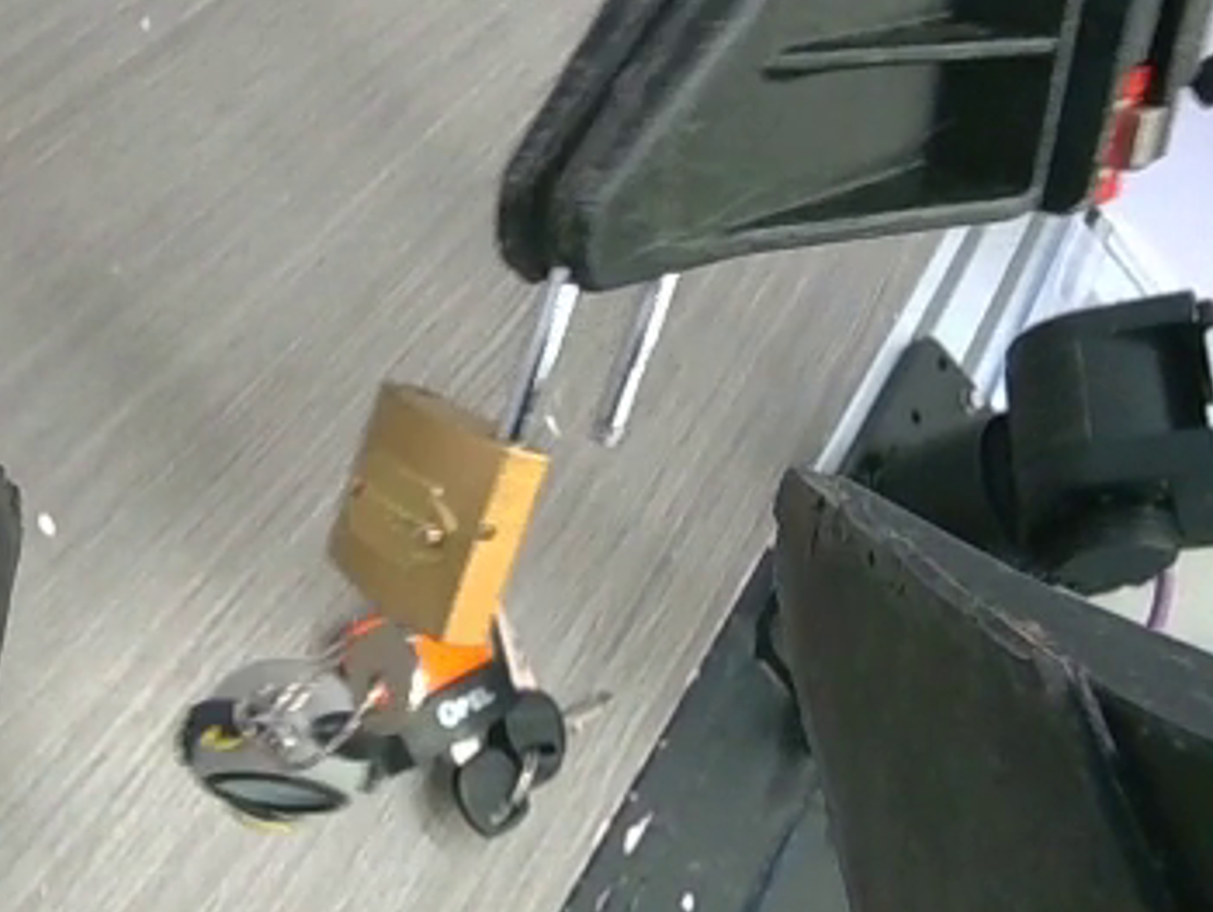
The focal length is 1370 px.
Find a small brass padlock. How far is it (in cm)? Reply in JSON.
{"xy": [441, 494], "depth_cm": 16.6}
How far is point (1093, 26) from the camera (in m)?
0.182
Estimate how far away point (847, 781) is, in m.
0.125
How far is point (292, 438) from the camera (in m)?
0.418
